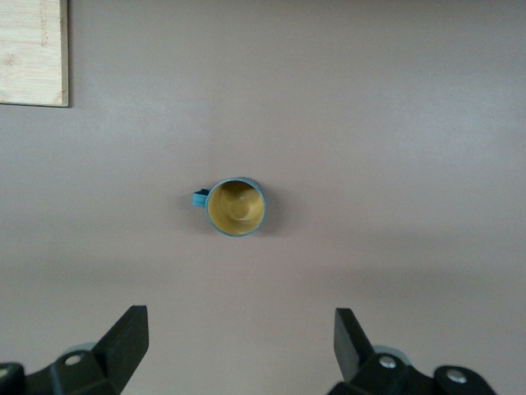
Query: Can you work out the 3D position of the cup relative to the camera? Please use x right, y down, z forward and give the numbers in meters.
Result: [-0.052, 0.011, 0.543]
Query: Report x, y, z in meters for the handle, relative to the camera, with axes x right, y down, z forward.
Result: [-0.094, -0.002, 0.463]
